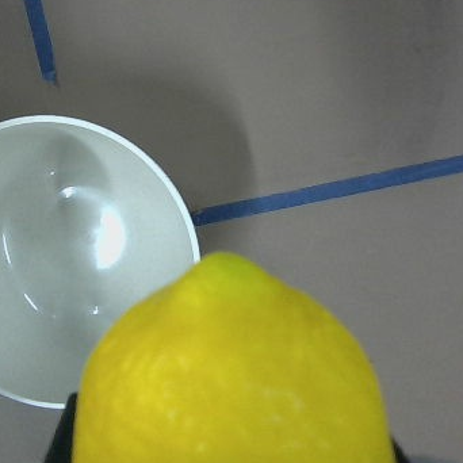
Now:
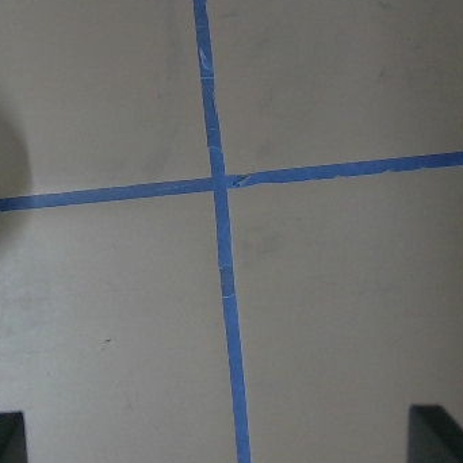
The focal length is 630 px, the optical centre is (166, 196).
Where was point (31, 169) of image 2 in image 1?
[257, 166]
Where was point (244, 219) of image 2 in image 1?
out of view
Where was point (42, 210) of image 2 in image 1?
[275, 213]
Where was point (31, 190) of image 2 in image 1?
[259, 190]
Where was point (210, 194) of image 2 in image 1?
out of view
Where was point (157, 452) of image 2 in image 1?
out of view
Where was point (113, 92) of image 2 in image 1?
[355, 54]
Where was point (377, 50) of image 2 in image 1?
out of view
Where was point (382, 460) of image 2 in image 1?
out of view
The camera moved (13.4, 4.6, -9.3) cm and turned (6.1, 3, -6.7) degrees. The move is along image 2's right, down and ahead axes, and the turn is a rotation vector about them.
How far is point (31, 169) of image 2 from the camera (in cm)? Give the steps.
Match in image 1: (257, 166)
Lens distortion: small
Corrected for the turn = (257, 166) rotated by (-6.1, -3, 6.7) degrees = (223, 242)
Disparity in x = 223 − 31 = 192 px
Pixels from centre = 223 − 166 = 57 px
Depth = (focal length × move right − pixels from centre × move ahead) ÷ disparity = (630 × 13.4 − 57 × (-9.3)) ÷ 192 = (8442 − (-530.1)) ÷ 192 = 8972.1 ÷ 192 = 46.7 cm
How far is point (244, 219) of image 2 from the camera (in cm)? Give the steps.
Match in image 1: out of view, so can't triangulate
Estimated depth ≈ 46.4 cm
